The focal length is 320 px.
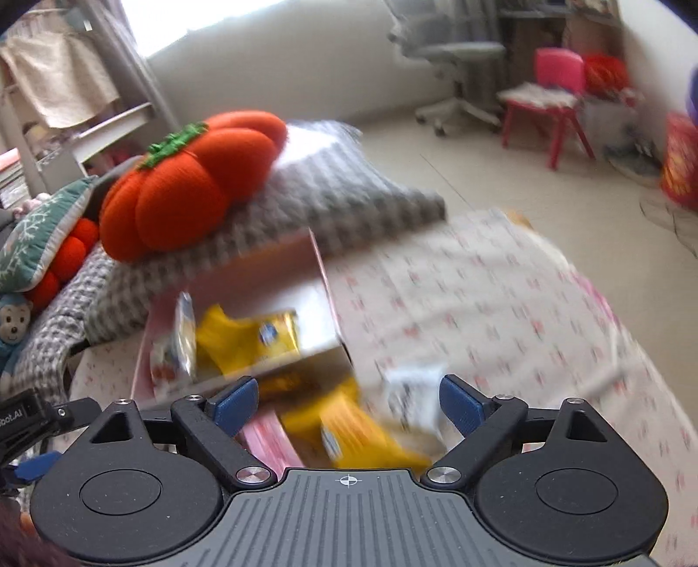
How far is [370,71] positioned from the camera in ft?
5.610

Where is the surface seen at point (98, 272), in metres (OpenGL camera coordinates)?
(-0.553, 0.065, -0.563)

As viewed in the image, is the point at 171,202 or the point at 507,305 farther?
the point at 171,202

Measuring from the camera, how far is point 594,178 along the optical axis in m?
0.965

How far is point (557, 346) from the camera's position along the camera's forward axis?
0.260 metres

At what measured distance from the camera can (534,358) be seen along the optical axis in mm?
260

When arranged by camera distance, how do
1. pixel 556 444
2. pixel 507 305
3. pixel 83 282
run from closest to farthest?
pixel 556 444
pixel 507 305
pixel 83 282

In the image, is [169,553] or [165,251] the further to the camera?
[165,251]

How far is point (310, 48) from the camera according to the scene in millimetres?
1550

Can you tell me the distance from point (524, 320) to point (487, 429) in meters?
0.258

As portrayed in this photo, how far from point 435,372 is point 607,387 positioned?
0.164 metres

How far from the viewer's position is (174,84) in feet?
4.904

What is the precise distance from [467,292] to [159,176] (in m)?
0.426

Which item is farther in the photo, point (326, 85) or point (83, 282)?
point (326, 85)

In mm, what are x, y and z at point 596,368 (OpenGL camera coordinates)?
(224, -61, -229)

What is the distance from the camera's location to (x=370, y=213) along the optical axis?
42.8 centimetres

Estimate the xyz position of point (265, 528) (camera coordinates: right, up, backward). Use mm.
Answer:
(-14, -37, -43)

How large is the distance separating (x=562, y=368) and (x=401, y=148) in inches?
59.86

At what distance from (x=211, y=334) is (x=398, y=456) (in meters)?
0.221

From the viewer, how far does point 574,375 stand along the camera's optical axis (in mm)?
234

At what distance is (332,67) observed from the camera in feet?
5.446

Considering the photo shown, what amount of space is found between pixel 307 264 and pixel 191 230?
165 millimetres

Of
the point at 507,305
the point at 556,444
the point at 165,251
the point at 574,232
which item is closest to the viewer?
the point at 556,444
